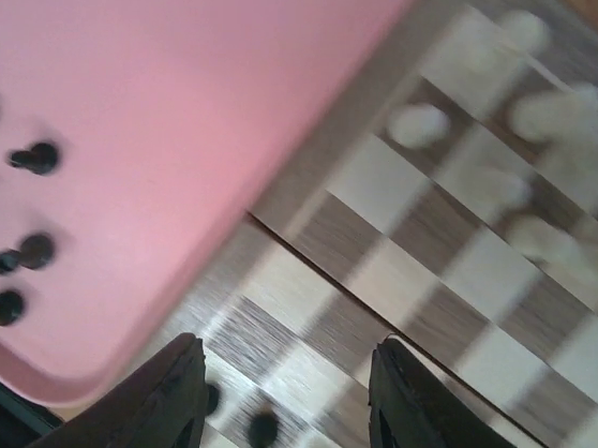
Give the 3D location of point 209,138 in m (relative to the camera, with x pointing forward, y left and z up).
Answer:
(0.194, 0.042, 0.040)

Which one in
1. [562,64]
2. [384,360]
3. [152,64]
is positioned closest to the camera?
[384,360]

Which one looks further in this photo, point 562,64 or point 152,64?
point 152,64

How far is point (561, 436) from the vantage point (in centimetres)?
19.1

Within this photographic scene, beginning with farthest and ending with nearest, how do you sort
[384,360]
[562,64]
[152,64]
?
[152,64] → [562,64] → [384,360]

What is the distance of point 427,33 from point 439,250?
0.088m

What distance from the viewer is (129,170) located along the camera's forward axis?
7.77 inches

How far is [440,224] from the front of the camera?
0.178 m

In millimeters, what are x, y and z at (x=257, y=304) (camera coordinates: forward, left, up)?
(183, 18, -35)

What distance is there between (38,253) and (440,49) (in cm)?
20.2

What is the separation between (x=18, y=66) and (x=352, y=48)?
15.6cm

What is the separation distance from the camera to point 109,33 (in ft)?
0.615

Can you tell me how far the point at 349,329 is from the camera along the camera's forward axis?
0.185 m

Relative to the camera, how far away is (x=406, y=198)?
0.578 ft

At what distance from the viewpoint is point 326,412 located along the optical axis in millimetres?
191

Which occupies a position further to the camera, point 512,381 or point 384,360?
point 512,381

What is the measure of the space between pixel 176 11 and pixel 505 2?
13.9 cm

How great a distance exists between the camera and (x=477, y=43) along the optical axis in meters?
0.166

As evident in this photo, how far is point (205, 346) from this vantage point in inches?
7.37

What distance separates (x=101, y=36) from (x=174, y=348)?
168mm

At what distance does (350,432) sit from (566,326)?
10.5 centimetres

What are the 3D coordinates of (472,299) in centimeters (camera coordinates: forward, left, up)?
(18.2, -7.4, -3.2)

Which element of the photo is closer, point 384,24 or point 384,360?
point 384,360
